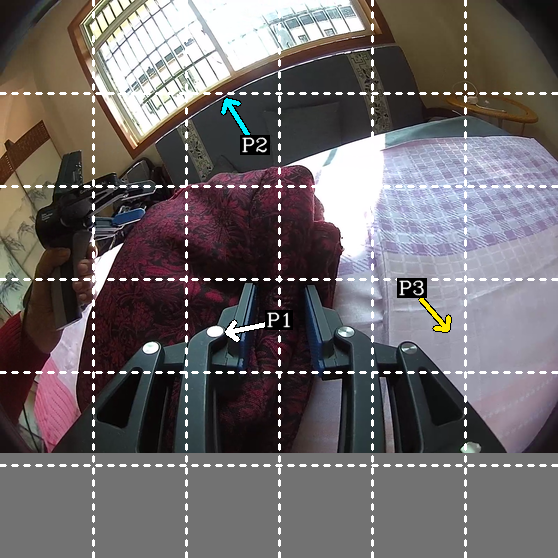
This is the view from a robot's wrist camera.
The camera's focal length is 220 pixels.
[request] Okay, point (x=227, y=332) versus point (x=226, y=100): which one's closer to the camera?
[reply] point (x=227, y=332)
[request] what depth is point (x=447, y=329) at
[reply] 97 mm
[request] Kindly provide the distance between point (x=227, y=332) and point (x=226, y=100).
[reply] 1193 mm
